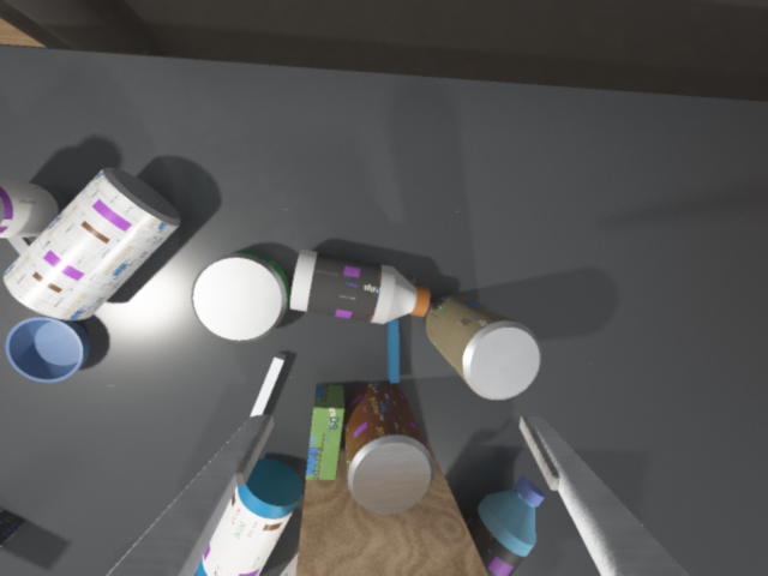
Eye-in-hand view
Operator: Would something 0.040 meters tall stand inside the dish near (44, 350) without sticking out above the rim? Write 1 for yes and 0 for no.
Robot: 0
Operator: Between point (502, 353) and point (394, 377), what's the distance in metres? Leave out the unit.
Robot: 0.138
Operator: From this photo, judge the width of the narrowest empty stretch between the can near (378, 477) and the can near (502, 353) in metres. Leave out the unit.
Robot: 0.064
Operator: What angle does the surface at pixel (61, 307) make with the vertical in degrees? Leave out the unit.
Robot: 49
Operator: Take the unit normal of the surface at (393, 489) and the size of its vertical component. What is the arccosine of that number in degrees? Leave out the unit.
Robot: 0
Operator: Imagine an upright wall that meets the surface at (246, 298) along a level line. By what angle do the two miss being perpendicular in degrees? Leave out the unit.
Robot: 0
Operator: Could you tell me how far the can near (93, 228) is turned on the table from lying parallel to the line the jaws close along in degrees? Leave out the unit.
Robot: 44
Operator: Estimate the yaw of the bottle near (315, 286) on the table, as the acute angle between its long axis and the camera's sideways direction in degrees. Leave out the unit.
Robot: 12
